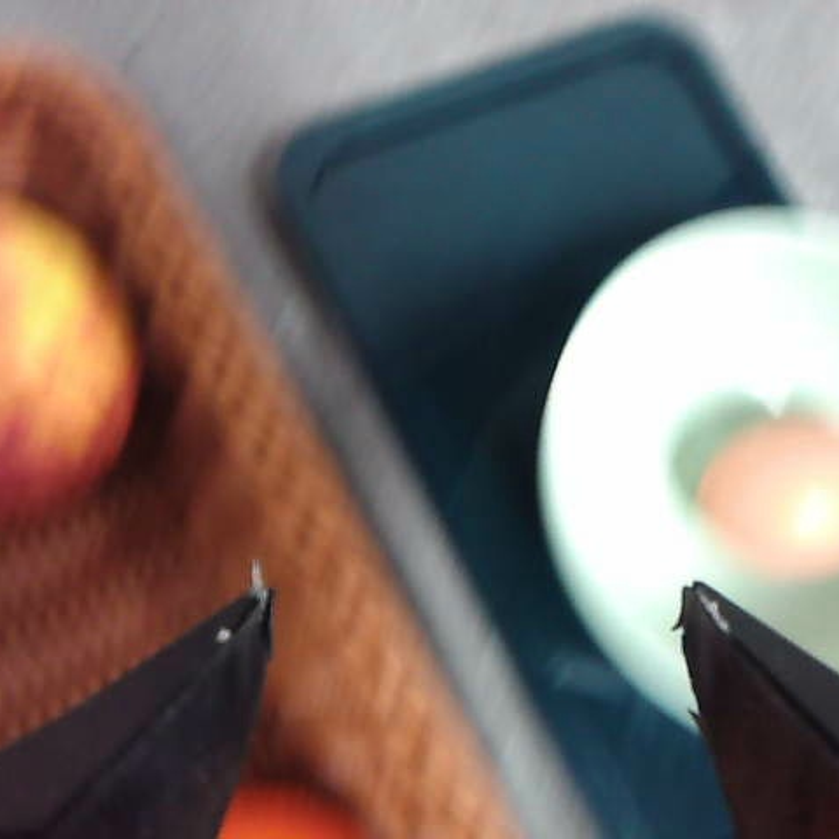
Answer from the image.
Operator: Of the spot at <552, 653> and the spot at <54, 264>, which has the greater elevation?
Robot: the spot at <54, 264>
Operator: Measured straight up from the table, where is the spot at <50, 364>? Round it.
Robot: 3 inches
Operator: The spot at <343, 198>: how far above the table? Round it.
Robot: 0 inches
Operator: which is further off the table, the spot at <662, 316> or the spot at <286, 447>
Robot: the spot at <286, 447>
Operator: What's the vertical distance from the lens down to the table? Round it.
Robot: 9 inches
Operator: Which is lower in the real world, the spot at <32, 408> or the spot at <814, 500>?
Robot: the spot at <814, 500>
